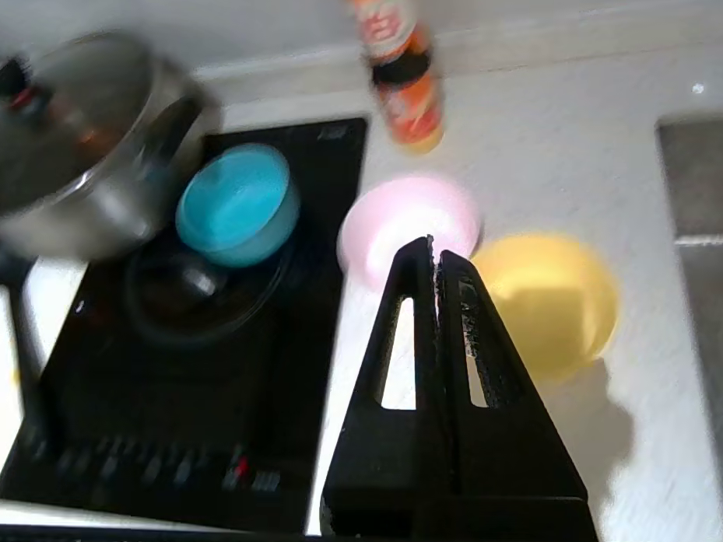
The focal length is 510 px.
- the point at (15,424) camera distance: 519 millimetres
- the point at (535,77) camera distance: 549 millimetres
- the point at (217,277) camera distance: 537 millimetres
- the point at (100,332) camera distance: 549 millimetres
